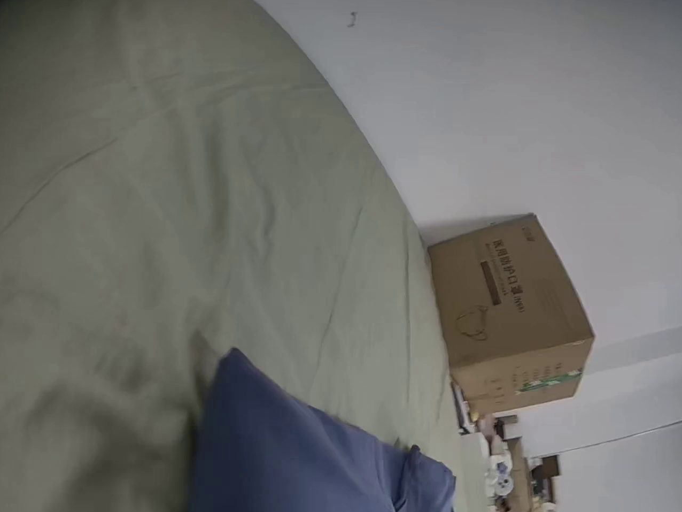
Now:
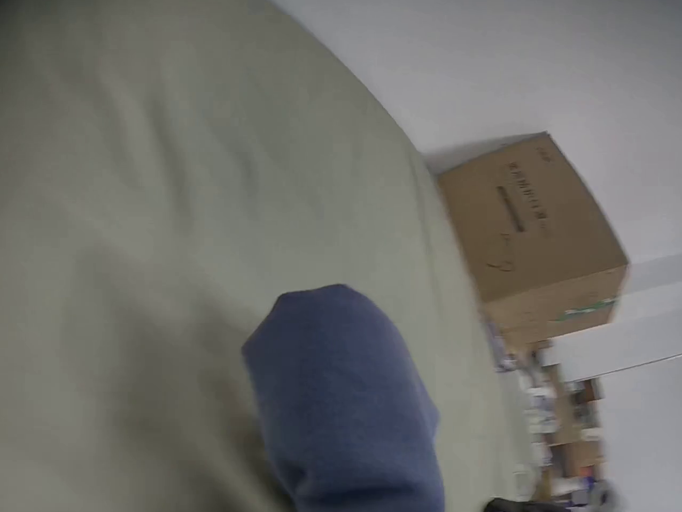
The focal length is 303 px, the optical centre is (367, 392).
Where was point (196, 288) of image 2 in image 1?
[220, 271]
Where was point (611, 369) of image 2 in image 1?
[571, 447]
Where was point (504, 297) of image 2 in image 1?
[474, 363]
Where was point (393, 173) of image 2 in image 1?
[388, 233]
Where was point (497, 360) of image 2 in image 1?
[461, 422]
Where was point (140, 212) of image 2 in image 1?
[191, 198]
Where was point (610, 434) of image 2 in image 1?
[564, 511]
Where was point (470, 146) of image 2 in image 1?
[460, 221]
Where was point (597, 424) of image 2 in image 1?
[554, 500]
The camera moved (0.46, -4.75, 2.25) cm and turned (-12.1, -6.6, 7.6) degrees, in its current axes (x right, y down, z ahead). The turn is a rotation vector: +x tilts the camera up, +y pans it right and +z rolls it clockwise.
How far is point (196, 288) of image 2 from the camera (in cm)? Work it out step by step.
Match in image 1: (220, 271)
Lens distortion: too large to triangulate
Depth: about 14.8 cm
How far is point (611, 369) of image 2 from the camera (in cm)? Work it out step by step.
Match in image 1: (571, 447)
Lens distortion: too large to triangulate
Depth: about 230.6 cm
